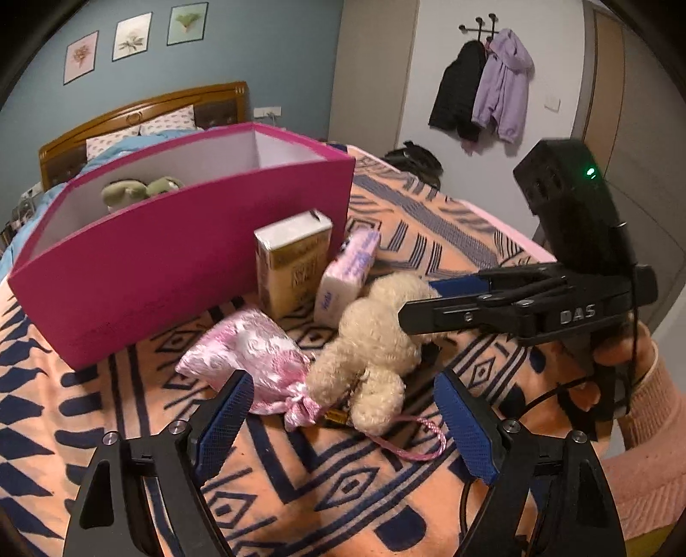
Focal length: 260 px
Distance of the spot at pixel (546,345) from the lens?
19.5 cm

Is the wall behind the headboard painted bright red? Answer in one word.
No

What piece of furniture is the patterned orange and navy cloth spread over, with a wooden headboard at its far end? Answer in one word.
Bed

The magenta box seen at (180,257) or the spot at pixel (173,212): which one is farther away from the camera?
the magenta box seen at (180,257)

Tell me which of the spot at pixel (506,103) and the pink satin pouch seen at (253,360) is more distant from the lens.
the spot at pixel (506,103)

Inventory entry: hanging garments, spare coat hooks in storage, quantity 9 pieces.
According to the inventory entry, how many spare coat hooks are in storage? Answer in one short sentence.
There are 9 pieces in storage.

Distance of the green soft toy seen at (142,189) from the lens?
20.3 cm

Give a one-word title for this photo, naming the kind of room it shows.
Bedroom

